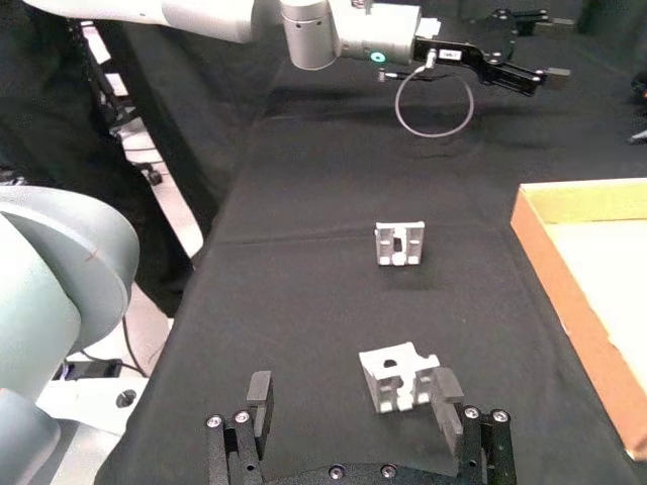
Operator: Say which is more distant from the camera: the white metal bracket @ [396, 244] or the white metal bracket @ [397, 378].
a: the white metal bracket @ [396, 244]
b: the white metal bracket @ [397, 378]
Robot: a
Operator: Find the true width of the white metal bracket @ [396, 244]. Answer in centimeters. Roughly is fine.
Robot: 3 cm
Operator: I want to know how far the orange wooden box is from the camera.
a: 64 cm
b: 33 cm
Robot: b
